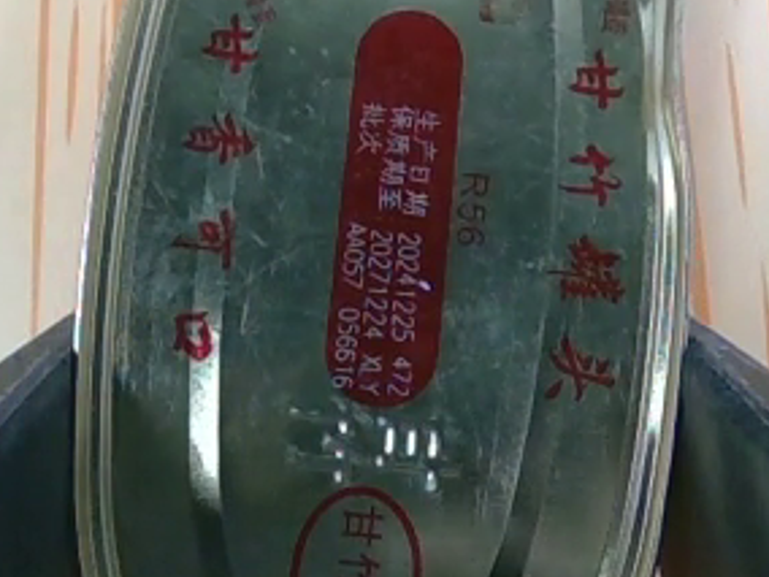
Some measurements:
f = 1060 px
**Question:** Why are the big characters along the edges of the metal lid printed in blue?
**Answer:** They're red, not blue.

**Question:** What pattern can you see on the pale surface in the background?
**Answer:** Orange-brown wood-grain streaks

**Question:** i wonder if the red label @ (380,272) is wider than 0.023 m
True or false?
**Answer:** False

**Question:** Okay, and how long is the red label @ (380,272) in m?
**Answer:** Looks like 0.044 m.

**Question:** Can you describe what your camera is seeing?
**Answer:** A shiny metal can lid with Chinese characters and a printed date panel is seen close up, with a pale wood-grain surface behind it and dark shapes at both sides.

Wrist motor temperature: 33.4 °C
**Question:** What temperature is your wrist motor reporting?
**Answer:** My wrist motor is reporting 33.4 °C.

